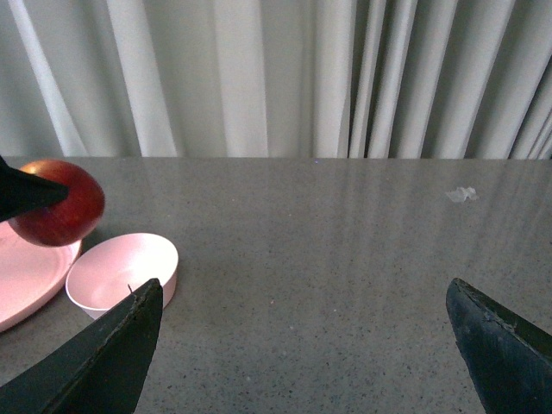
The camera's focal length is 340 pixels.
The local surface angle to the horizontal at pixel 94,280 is 59 deg.
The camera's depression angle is 33 deg.
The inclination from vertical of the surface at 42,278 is 88 deg.
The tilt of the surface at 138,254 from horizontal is 57 deg.
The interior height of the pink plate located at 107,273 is 3.7 centimeters.
